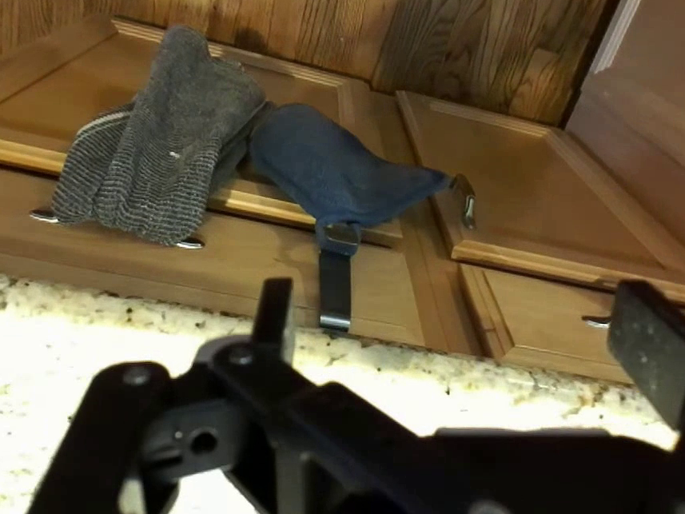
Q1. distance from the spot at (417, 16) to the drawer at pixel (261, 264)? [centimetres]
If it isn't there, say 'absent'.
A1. 82.3

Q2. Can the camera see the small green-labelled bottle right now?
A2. No.

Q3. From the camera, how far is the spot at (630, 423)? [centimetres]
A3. 41.5

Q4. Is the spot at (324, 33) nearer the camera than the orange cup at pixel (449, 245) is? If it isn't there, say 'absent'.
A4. absent

